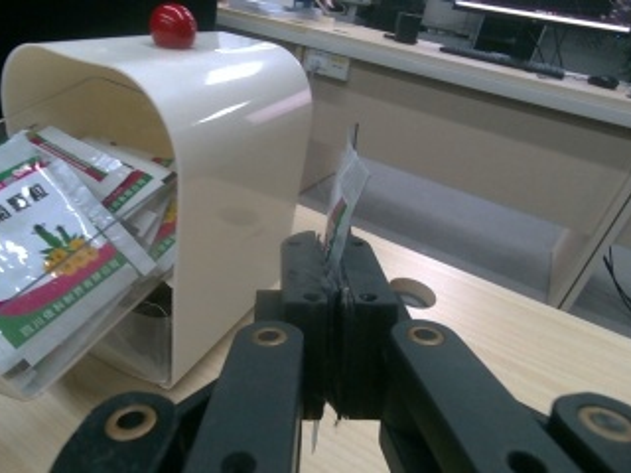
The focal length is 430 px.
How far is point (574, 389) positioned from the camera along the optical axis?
14.72 inches

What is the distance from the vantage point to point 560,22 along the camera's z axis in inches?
60.50

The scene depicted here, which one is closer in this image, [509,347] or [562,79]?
[509,347]

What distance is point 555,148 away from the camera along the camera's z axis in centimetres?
140.9

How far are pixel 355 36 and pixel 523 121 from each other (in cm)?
63.0

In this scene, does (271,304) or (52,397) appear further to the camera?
(52,397)

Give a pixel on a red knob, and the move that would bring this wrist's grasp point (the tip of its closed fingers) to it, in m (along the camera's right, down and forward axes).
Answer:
(170, 24), offset (-0.079, -0.123, 0.116)

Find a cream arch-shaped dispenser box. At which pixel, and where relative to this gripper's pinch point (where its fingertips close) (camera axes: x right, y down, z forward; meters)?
(190, 148), offset (-0.059, -0.048, 0.086)

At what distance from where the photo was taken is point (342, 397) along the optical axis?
8.1cm

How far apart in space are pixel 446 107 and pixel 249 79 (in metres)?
1.376

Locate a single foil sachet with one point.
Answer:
(344, 202)

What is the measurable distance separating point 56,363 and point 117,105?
7.20 inches

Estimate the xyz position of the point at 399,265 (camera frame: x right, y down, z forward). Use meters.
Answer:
(0.092, 0.032, 0.486)

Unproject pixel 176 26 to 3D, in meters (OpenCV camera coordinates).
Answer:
(-0.077, -0.116, 0.229)

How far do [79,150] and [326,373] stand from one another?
0.751ft

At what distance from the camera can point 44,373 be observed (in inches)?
6.99

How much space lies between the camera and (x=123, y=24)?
1.015 metres

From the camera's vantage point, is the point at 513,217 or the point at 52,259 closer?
the point at 52,259

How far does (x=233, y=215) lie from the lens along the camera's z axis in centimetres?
25.9

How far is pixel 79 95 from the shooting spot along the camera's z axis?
0.265m
